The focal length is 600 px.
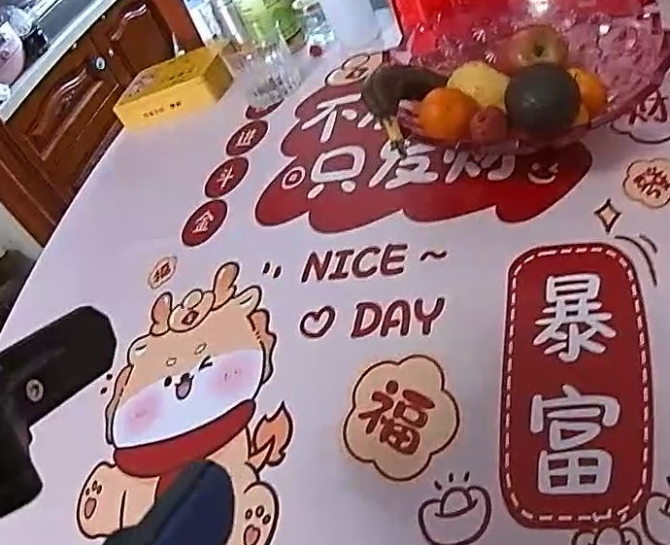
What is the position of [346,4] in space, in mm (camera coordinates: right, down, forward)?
(0, -337, 701)

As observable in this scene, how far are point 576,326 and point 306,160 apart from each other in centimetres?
34.6

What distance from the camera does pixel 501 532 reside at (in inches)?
12.06

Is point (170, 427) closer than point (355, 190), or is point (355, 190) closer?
point (170, 427)

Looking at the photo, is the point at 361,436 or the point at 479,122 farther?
the point at 479,122

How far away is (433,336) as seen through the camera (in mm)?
411

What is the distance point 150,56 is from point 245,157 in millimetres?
1508

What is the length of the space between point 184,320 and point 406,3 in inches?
16.18

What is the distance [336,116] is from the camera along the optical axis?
0.646 meters

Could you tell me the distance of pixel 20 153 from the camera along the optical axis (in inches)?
54.57

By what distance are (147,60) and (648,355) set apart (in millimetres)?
1960

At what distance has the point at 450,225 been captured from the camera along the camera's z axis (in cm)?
47.1

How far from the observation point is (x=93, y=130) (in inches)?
66.96

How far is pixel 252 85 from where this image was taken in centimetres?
71.8

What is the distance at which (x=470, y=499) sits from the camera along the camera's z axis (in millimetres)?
327

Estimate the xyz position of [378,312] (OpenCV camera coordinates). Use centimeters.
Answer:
(3.2, 3.0, 44.6)

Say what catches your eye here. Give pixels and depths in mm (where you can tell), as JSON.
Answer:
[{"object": "dark avocado", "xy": [541, 99], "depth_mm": 383}, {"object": "blackened banana", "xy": [395, 86], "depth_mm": 476}, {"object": "pink glass fruit bowl", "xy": [636, 51]}]

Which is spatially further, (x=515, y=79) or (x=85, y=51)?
(x=85, y=51)
